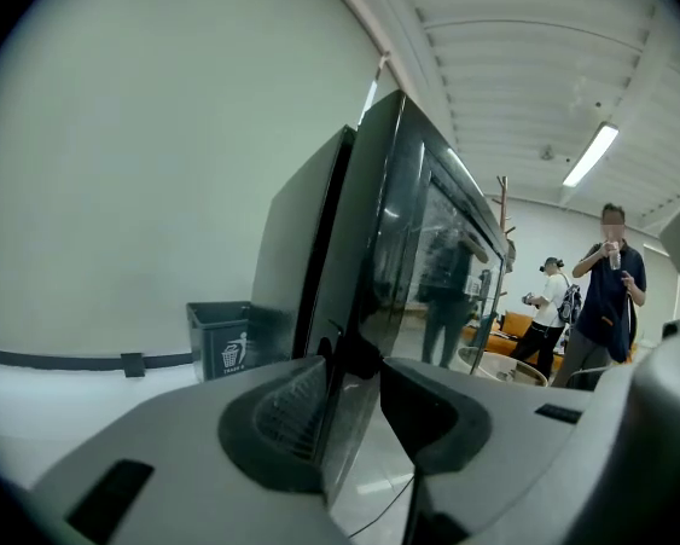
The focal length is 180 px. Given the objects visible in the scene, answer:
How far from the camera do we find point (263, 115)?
0.543 meters

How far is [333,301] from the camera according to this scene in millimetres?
104

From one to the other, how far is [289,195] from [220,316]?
0.636 metres

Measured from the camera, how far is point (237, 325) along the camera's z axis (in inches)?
21.07

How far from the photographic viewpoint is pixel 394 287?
10.0 cm

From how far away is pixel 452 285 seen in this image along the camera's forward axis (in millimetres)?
139

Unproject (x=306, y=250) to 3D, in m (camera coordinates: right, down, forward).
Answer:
(-0.025, -0.016, 0.135)

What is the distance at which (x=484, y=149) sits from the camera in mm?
1841

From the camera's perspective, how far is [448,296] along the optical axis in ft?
0.456

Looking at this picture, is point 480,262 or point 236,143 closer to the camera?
point 480,262

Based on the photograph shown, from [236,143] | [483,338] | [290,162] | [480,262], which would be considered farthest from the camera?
[290,162]

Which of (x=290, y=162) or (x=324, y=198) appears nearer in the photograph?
(x=324, y=198)

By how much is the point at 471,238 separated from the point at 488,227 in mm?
41

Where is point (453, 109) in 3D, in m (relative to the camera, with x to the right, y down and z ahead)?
(1.280, -1.896, 1.428)

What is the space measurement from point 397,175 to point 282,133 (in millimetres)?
794

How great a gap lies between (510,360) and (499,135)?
2625mm

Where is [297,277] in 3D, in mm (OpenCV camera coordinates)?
(-33, 4, 140)

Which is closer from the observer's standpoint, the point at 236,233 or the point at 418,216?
the point at 418,216

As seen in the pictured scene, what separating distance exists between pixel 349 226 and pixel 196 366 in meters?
0.797

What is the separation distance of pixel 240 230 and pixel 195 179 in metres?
0.241

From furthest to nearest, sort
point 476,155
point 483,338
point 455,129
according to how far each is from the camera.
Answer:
point 476,155
point 455,129
point 483,338

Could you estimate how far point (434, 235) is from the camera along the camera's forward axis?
121 millimetres

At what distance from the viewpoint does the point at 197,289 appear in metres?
0.566
